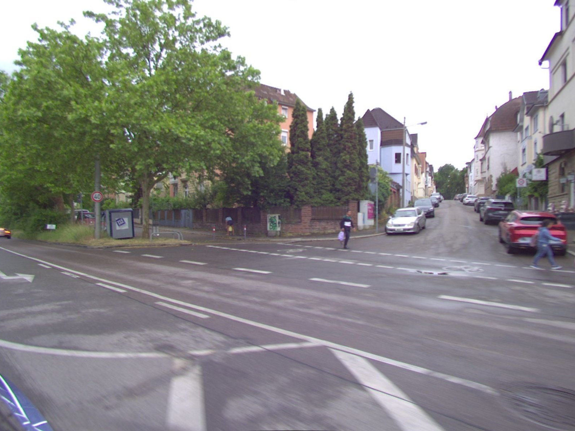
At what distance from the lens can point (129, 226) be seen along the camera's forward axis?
75.6 feet

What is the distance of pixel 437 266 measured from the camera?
10.6 meters

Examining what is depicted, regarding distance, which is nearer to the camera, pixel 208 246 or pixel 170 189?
pixel 208 246

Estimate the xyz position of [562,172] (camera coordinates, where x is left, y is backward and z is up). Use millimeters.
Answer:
(-17632, -22598, 2707)

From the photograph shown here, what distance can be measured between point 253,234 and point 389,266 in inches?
563

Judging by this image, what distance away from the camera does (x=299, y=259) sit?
12.5 metres

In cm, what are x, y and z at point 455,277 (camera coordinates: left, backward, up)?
(-399, -843, -143)

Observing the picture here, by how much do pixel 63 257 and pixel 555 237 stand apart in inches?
677

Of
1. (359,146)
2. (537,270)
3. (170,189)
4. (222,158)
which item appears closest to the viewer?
(537,270)

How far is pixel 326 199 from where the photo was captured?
72.7ft

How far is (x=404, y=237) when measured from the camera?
1851cm

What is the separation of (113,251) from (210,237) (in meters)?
7.89

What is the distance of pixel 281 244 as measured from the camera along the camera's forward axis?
1815 centimetres

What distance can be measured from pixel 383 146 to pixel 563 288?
4358 centimetres

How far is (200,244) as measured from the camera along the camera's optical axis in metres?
18.5

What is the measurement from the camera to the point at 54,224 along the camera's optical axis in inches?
1320

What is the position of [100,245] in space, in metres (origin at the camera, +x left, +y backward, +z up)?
(9.62, -18.65, -1.51)

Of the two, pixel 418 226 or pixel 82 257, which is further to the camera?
pixel 418 226

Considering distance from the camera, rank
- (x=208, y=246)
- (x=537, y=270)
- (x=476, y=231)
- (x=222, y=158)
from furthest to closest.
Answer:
(x=222, y=158) > (x=476, y=231) > (x=208, y=246) > (x=537, y=270)

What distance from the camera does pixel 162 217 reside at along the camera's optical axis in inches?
1569

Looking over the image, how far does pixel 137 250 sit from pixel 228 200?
11118 millimetres

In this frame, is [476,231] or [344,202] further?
[344,202]

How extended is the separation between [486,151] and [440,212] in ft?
114
